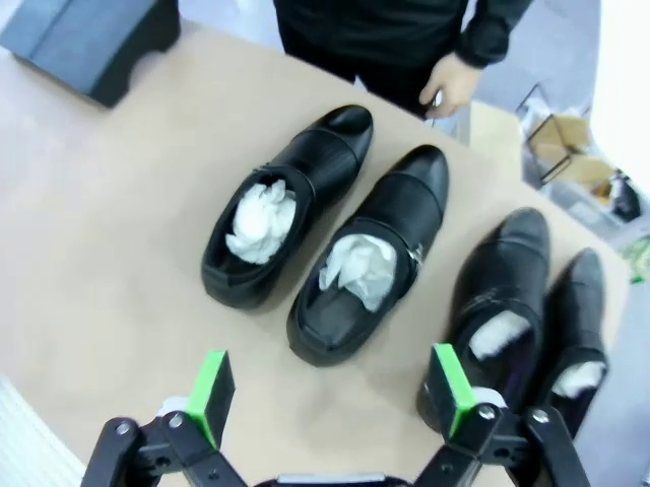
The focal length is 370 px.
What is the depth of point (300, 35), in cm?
62.5
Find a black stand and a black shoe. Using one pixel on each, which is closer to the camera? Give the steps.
Black stand: at (88, 43), depth ≈ 39.3 cm
Black shoe: at (319, 164), depth ≈ 34.9 cm
Depths: 34.9 < 39.3
Closer to the camera: black shoe
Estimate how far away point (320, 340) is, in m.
0.281
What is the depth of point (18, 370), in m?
0.340
